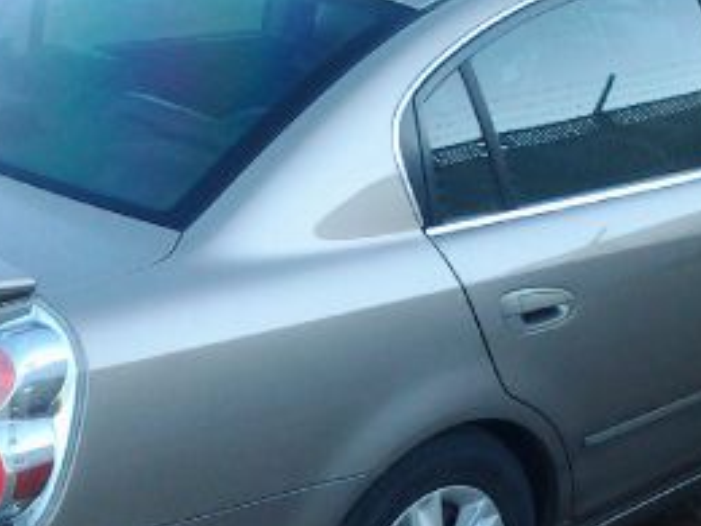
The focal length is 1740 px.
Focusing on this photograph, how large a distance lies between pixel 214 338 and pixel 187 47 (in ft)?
2.86

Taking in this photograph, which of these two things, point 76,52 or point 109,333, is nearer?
point 109,333

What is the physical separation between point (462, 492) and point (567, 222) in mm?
597

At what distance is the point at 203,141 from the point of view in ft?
10.7

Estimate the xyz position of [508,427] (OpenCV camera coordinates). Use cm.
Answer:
(31, 33, 345)

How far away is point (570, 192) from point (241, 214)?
85cm

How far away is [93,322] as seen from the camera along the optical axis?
2.78 metres

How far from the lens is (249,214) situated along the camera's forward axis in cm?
306

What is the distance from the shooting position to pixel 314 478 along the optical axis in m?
3.03

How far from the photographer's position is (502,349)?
336 cm

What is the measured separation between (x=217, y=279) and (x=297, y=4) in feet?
2.81

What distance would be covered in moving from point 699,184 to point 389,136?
93 centimetres

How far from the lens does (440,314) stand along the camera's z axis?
322cm

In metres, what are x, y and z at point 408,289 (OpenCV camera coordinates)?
(0.11, 0.05, 3.18)

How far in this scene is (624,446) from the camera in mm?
3771

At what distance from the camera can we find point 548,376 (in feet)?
11.4

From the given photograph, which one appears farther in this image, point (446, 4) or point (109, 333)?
point (446, 4)

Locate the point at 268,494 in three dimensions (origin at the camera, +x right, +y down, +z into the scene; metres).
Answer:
(-0.14, 0.40, 2.97)

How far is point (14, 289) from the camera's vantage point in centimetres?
273

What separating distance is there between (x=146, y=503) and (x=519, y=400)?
0.89 metres
